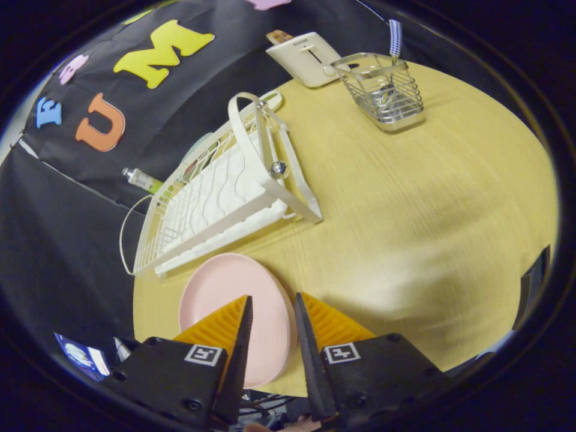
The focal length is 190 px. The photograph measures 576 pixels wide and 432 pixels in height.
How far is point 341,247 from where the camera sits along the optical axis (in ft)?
0.58

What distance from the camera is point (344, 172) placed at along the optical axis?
223 millimetres

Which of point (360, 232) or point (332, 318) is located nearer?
point (332, 318)

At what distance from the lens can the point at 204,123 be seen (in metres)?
0.64

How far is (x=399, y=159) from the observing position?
19.0 cm

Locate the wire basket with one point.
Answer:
[383, 90]

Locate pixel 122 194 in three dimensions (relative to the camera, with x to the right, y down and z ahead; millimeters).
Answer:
(-928, -153, 781)

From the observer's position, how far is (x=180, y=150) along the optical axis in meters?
0.71

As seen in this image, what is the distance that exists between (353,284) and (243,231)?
13.4 centimetres

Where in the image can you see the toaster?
[305,57]

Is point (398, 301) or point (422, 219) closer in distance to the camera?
point (398, 301)

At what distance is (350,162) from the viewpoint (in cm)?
22.7

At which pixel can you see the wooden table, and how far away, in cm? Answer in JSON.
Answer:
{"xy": [425, 198], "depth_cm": 15.3}

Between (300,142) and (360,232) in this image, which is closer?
(360,232)

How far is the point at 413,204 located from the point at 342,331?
0.14 metres

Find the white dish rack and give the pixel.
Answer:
(221, 198)

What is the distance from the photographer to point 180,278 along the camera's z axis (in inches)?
12.49

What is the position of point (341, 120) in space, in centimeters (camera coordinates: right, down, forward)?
(9.2, -18.4, 28.0)

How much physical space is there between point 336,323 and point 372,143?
0.24 metres

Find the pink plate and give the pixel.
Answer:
(229, 280)

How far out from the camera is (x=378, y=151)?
8.30 inches

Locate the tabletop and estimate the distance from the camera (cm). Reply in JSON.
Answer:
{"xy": [425, 240], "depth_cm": 13.5}
